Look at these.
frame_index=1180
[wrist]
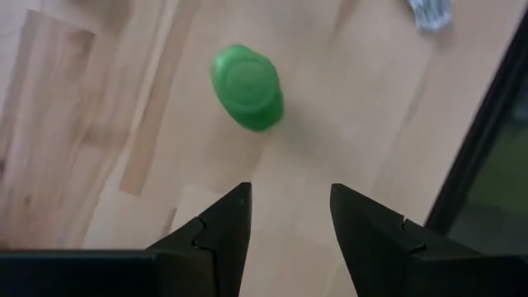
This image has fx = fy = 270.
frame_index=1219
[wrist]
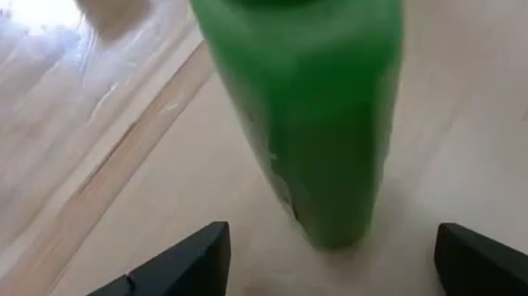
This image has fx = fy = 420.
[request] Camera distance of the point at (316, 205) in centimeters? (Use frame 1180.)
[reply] 20.5 centimeters
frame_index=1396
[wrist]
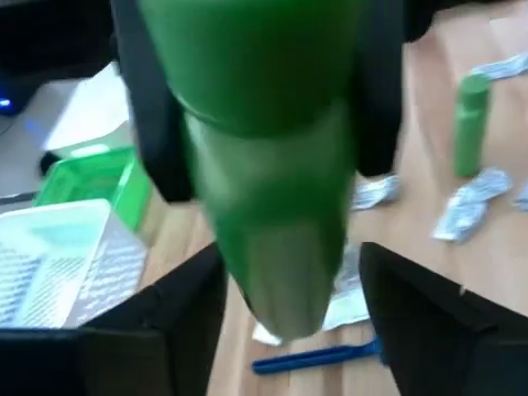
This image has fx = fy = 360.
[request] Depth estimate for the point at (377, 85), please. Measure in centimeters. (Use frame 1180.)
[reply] 19.4 centimeters
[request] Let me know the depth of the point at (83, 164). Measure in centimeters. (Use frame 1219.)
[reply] 13.4 centimeters
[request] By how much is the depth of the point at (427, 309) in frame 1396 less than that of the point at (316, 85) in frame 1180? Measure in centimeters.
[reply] 12.2 centimeters
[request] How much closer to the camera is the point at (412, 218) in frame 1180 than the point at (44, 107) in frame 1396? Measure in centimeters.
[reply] 275.4 centimeters
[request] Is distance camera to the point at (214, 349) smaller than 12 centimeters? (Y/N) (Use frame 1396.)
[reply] Y
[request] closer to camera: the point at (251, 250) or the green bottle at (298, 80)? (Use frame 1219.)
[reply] the green bottle at (298, 80)
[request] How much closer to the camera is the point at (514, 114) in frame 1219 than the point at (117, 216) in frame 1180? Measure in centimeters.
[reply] 7.8 centimeters
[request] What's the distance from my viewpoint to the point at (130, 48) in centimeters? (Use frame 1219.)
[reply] 15.1 centimeters
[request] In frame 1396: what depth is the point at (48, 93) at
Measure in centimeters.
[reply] 312.1 centimeters
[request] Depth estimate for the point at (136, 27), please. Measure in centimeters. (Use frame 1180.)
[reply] 17.6 centimeters
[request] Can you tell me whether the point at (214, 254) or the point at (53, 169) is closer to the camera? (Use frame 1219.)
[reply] the point at (214, 254)
